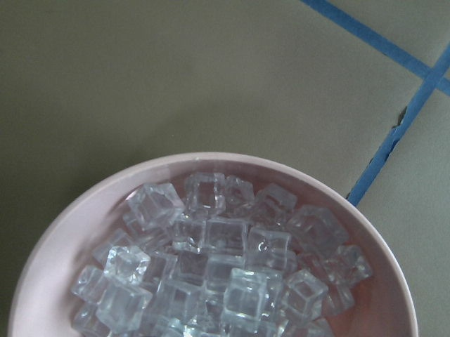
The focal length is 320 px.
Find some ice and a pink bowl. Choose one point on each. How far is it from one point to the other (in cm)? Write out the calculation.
Ice: at (155, 205), depth ≈ 19.2 cm
Pink bowl: at (44, 305), depth ≈ 17.9 cm
Difference in the image plane ≈ 8.0 cm
Depth difference = 19.2 − 17.9 = 1.3 cm
Straight-line distance = √(difference in the image plane² + depth difference²) = √(8.0² + 1.3²) = 8.1 cm
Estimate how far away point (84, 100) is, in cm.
24.9
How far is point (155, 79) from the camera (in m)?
0.247
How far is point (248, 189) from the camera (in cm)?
20.3
